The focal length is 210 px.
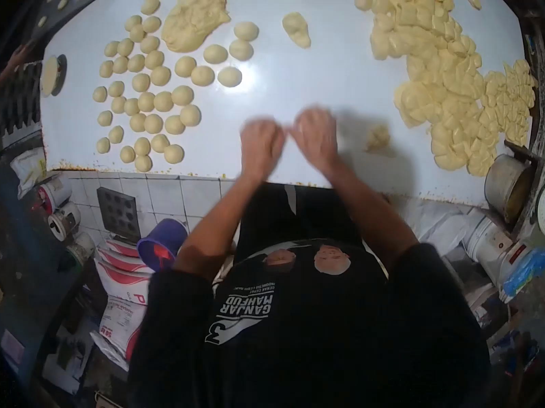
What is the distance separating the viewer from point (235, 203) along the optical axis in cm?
41.3

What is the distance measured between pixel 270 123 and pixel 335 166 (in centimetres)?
15.9

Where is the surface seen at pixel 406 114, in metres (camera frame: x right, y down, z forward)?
(0.312, -0.211, 0.384)

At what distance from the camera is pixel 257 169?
0.430 metres

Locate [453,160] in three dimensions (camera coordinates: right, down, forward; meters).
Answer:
(0.500, -0.120, 0.410)

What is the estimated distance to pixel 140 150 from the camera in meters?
0.458

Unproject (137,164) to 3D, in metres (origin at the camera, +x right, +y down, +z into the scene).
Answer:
(-0.367, -0.105, 0.471)

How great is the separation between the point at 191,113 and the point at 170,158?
0.400ft

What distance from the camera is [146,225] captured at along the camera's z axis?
159.9 centimetres

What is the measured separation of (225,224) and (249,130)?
0.198 meters

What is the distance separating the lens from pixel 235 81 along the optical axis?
381mm

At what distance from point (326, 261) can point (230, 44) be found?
1.534ft

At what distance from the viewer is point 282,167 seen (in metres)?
0.492

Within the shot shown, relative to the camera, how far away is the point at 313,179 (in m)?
0.505

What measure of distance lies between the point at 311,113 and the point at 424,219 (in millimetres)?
790

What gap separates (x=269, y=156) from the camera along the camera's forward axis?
431 mm

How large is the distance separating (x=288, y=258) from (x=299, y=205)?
2.405 feet

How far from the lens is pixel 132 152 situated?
0.470 m
